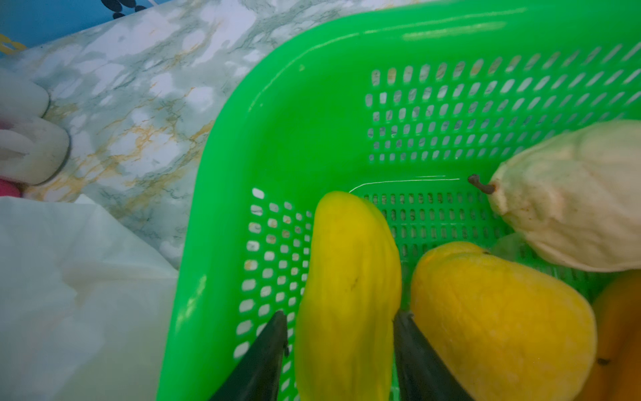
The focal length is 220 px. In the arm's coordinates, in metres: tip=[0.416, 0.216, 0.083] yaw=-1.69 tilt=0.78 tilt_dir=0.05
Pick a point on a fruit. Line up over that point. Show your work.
Fruit: pixel (368, 252)
Spot straight below the gripper: (336, 321)
Error right in the picture ≈ 0.015 m
Error up in the picture ≈ 0.027 m
Picture right, in the arm's axes = (cos(yaw), sin(yaw)) = (cos(-1.69), sin(-1.69)) = (-0.119, -0.993)
Picture up, in the arm's axes = (-sin(yaw), cos(yaw)) = (0.993, -0.119)
Move = error right × picture right + error up × picture up = 0.015 × (-0.119, -0.993) + 0.027 × (0.993, -0.119) = (0.025, -0.018) m
Goal = tip + move = (0.416, 0.216) + (0.025, -0.018) = (0.441, 0.198) m
Distance to move = √(0.025² + (-0.018)²) = 0.031 m
Lined up before moving (within 0.02 m)? 0.031 ≥ 0.02, so no
